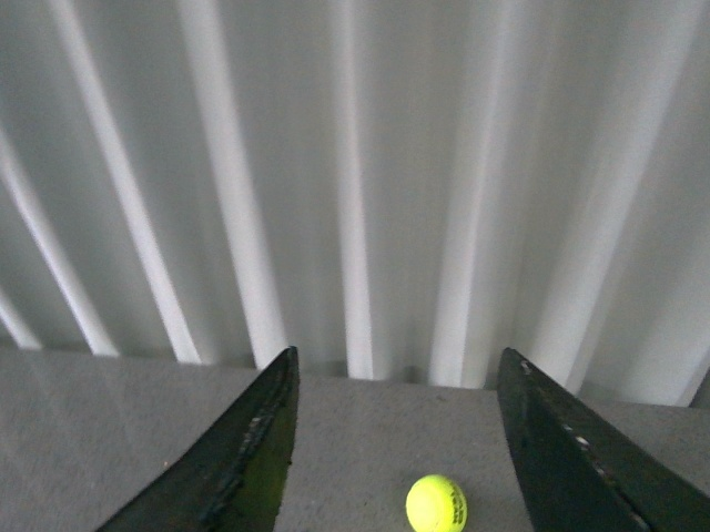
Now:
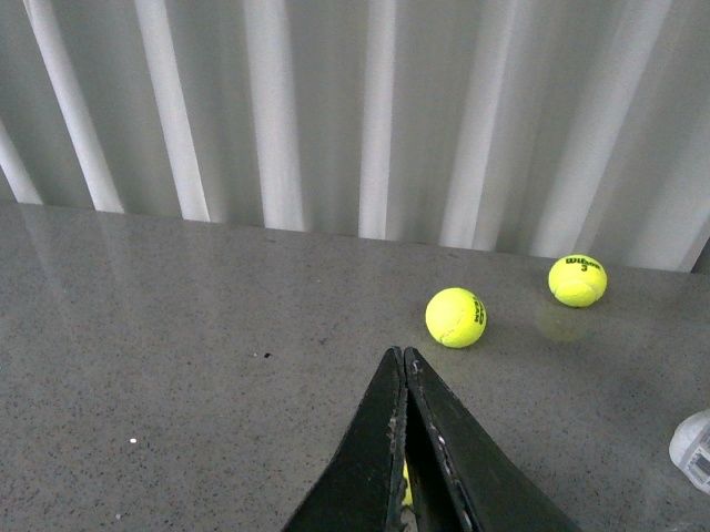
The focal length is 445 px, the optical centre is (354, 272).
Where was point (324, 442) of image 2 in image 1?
out of view
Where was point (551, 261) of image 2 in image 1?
hidden
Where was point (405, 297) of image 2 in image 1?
[389, 465]
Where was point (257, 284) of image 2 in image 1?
hidden
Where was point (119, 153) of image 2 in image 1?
[110, 305]
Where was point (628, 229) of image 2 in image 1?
[619, 370]
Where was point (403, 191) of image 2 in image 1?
[386, 340]
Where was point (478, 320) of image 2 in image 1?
[457, 521]
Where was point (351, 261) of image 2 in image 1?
[337, 413]
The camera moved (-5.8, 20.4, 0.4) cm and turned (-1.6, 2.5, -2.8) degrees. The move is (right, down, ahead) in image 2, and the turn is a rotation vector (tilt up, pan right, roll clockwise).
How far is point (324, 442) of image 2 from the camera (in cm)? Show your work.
In image 1: out of view, so can't triangulate
Depth ≈ 38.8 cm
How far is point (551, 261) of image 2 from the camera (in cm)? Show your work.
In image 1: hidden, so can't triangulate
Depth ≈ 68.0 cm
